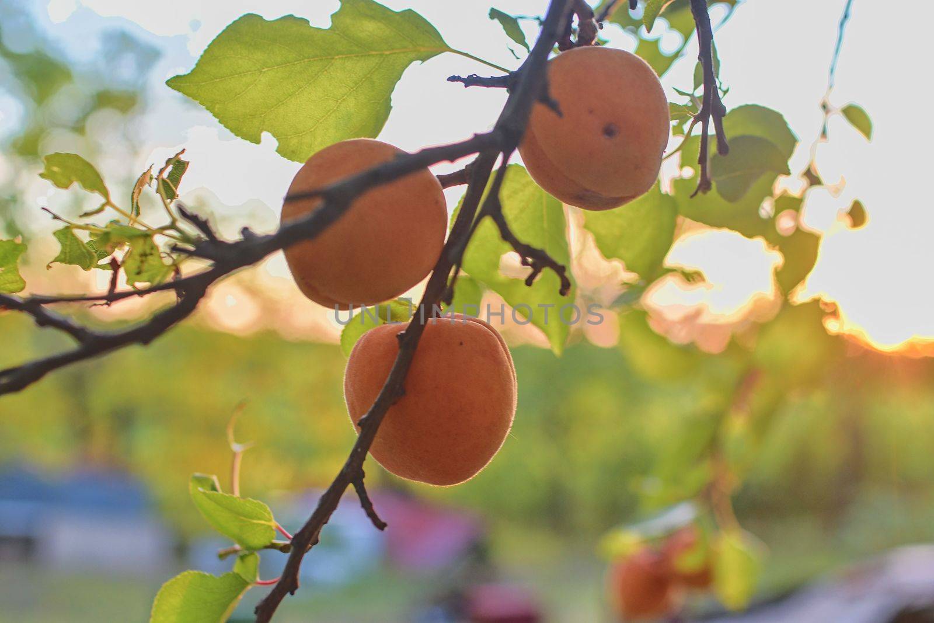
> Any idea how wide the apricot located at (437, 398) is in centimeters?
4.3
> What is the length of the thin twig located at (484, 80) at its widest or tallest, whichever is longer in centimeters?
1.6
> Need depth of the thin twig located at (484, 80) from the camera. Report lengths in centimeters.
28.7
